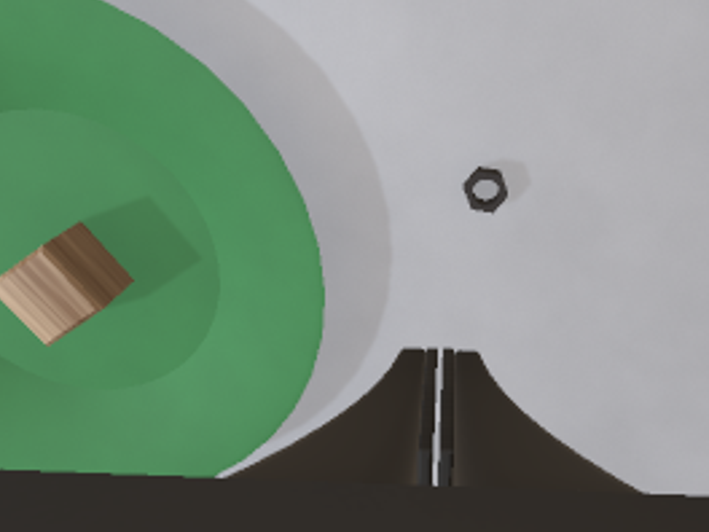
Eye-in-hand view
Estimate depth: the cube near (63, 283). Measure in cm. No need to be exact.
24 cm
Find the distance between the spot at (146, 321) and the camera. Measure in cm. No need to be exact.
27 cm
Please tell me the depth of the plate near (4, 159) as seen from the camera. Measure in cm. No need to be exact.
26 cm
